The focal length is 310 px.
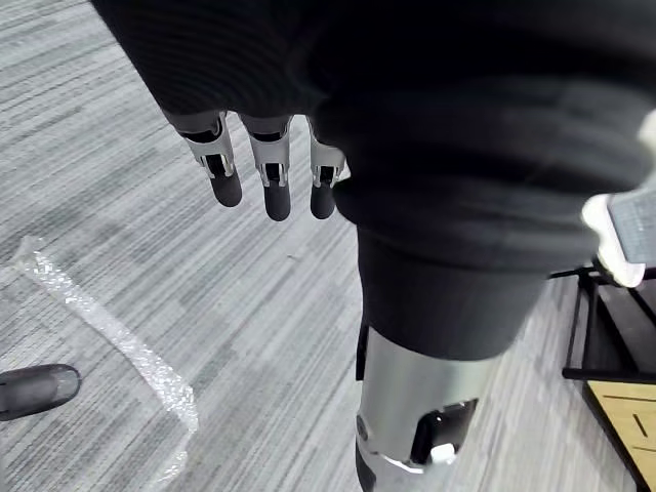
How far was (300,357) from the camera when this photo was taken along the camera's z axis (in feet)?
2.369

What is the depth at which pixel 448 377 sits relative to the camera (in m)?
0.070

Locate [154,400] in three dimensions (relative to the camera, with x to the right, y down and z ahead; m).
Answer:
(-0.321, 0.255, 0.546)

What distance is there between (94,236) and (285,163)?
591mm

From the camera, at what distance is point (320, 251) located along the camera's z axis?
834mm

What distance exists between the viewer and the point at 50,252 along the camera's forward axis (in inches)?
21.04

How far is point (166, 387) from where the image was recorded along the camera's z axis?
22.11 inches

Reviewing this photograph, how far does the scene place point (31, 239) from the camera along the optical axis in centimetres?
52.8

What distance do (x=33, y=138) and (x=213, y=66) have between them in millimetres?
747

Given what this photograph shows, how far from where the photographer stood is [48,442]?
18.44 inches

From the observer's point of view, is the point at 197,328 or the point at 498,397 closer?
the point at 197,328

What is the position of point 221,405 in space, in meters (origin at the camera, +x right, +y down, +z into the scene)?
(-0.223, 0.291, 0.603)

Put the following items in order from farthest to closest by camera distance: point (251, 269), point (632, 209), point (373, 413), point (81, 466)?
point (632, 209) > point (251, 269) > point (81, 466) > point (373, 413)

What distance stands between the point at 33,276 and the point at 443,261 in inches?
27.36

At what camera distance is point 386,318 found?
2.84 inches

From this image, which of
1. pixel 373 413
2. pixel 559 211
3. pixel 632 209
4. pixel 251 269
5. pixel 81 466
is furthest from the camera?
pixel 632 209

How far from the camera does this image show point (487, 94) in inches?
2.09

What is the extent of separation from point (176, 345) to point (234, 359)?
0.371 feet

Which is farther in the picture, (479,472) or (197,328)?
(479,472)

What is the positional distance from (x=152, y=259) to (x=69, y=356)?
202 millimetres

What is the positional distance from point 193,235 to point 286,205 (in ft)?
1.795

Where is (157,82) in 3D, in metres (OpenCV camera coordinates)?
(-0.048, -0.046, 0.083)

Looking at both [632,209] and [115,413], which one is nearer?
[115,413]
